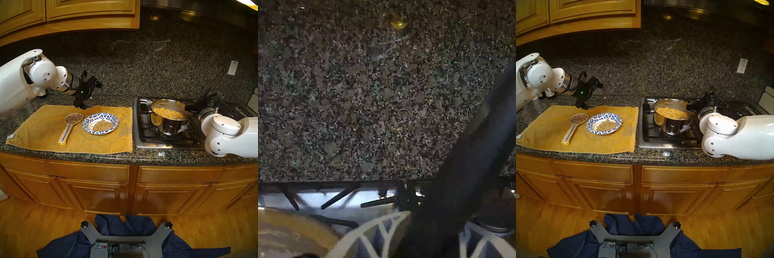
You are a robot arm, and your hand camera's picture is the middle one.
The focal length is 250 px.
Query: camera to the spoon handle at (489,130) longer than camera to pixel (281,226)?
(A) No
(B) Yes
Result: A
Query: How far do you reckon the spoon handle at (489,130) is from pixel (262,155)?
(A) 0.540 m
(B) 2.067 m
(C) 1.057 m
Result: A
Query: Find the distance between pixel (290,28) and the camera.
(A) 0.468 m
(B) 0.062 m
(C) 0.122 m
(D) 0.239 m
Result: A
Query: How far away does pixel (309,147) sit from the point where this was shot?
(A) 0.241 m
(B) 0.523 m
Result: B
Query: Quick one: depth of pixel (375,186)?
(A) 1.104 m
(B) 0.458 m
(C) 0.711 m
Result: B
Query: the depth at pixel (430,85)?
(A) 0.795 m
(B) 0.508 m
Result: B
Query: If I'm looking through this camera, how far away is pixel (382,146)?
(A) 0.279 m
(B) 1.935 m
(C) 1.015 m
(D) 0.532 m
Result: D
